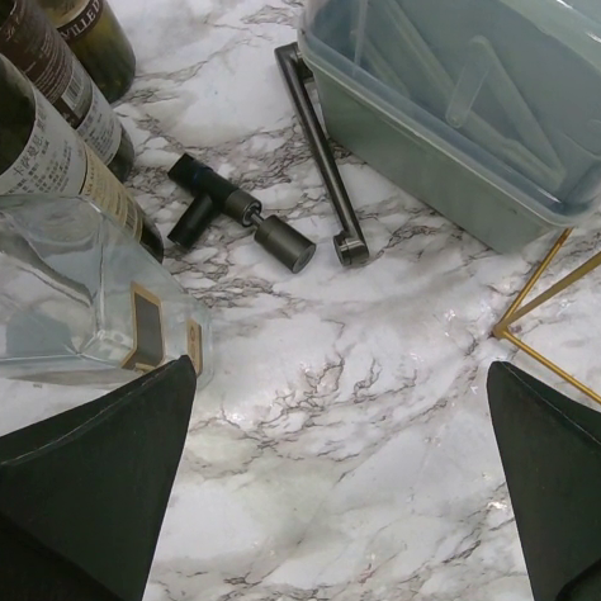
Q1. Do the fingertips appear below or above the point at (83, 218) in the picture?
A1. Below.

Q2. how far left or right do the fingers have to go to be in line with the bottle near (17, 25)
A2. Left 0.168 metres.

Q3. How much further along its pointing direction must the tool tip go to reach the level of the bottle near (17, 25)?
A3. 0.189 metres.

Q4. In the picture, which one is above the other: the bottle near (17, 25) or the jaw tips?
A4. The bottle near (17, 25).

